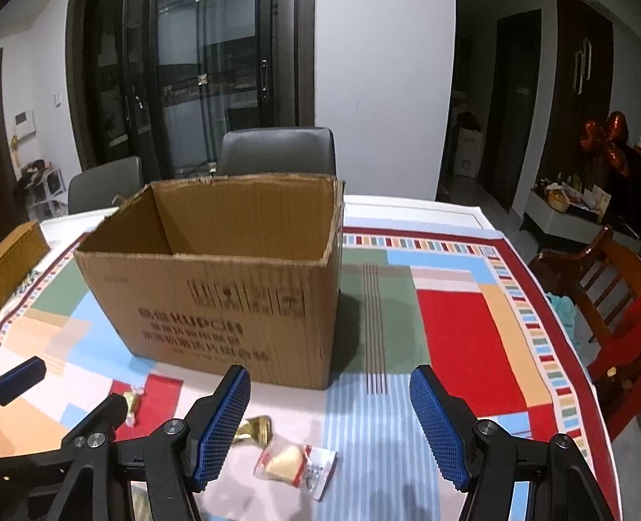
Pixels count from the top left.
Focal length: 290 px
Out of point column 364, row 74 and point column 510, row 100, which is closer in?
The closer one is point column 364, row 74.
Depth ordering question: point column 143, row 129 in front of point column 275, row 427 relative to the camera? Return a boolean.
False
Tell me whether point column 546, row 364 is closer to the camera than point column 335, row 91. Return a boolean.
True
